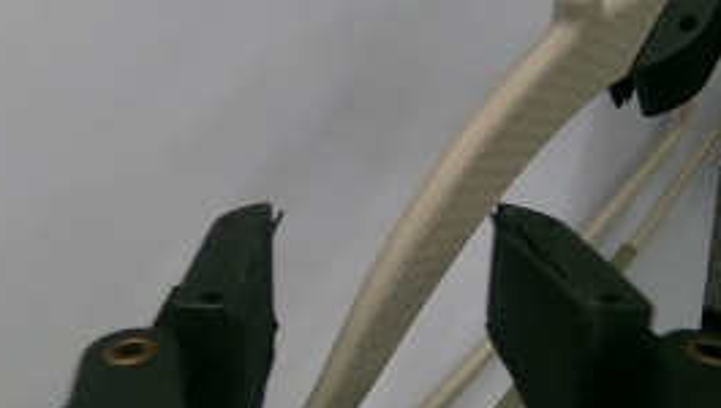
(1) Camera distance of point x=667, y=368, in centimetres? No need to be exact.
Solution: 7 cm.
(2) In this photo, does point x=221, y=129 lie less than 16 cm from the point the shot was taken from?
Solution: Nope.
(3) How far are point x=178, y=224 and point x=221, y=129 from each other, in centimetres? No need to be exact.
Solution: 6 cm.
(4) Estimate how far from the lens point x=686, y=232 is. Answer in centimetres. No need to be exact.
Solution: 25 cm.
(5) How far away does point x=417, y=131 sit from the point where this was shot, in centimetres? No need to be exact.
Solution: 28 cm.
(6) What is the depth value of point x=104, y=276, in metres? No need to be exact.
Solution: 0.22 m.
